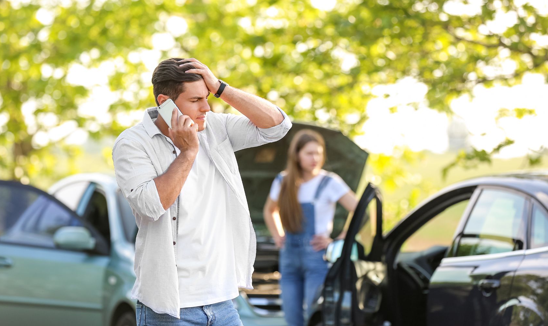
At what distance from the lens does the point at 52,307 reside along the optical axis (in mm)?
11504

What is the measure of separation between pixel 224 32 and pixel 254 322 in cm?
1373

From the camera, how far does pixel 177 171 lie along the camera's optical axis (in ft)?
17.1

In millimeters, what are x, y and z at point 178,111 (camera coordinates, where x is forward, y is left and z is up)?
(5451, 362, 194)

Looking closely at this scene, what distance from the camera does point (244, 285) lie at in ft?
19.5

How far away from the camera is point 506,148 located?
14.6m

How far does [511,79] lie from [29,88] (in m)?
11.6

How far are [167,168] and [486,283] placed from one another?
247 cm

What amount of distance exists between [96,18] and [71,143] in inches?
312

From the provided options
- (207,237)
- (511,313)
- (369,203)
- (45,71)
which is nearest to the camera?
(207,237)

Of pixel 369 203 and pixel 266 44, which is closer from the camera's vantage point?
pixel 369 203

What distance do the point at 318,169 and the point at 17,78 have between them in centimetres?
1677

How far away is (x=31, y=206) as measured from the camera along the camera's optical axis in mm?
11665

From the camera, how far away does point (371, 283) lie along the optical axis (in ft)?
31.3

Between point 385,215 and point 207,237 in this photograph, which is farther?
point 385,215

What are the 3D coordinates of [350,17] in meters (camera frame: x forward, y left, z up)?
(16.06, -0.85, 1.62)

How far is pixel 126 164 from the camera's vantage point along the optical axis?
535cm

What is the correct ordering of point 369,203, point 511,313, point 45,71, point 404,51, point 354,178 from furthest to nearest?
1. point 45,71
2. point 404,51
3. point 354,178
4. point 369,203
5. point 511,313

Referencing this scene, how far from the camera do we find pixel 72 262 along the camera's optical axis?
11488mm

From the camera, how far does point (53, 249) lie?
1178 centimetres

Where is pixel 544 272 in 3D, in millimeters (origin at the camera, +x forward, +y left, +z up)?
(6612, -1242, -505)

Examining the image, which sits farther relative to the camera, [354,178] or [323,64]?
[323,64]

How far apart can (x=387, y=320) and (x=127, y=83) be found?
18038mm
